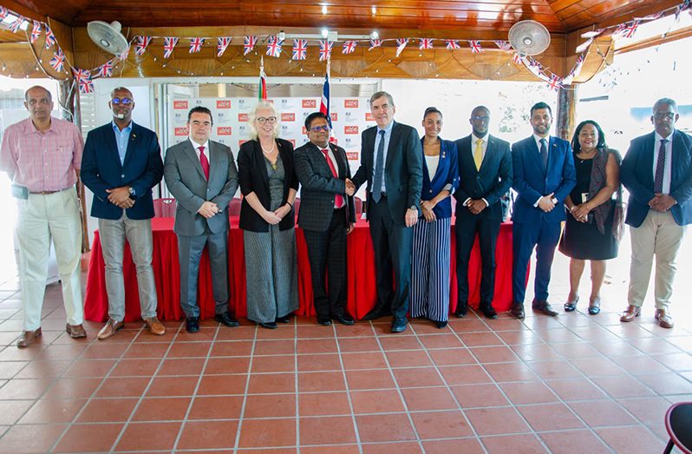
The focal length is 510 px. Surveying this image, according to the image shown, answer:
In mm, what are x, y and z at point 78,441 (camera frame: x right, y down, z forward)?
(-1289, 1032, 2434)

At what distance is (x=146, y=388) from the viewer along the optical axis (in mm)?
2951

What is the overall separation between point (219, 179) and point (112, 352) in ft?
4.59

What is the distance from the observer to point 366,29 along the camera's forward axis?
5.74 metres

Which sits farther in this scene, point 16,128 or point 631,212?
point 631,212

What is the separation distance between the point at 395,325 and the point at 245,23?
381 cm

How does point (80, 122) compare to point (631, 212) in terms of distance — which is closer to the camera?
point (631, 212)

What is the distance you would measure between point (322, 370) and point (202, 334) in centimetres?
109

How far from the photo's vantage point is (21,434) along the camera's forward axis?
2488 millimetres

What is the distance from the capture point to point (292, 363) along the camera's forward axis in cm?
329

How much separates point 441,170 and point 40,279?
9.91 feet

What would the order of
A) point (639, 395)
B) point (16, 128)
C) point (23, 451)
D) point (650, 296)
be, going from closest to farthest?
1. point (23, 451)
2. point (639, 395)
3. point (16, 128)
4. point (650, 296)

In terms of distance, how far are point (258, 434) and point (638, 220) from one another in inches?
131

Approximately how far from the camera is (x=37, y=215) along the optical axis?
11.4 ft

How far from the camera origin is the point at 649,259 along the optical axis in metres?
4.05

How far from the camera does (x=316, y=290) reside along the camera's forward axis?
391 centimetres

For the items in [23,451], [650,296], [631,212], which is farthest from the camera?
[650,296]

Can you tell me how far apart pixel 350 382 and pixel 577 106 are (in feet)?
15.6

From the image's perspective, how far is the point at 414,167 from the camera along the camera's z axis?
3590 mm

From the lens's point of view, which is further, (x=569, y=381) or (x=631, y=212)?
(x=631, y=212)

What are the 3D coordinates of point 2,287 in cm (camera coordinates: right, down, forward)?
(-341, 60, 501)

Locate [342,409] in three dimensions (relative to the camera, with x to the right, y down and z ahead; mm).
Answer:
(-21, 987, 2738)

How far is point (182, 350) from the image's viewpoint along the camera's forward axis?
349 centimetres
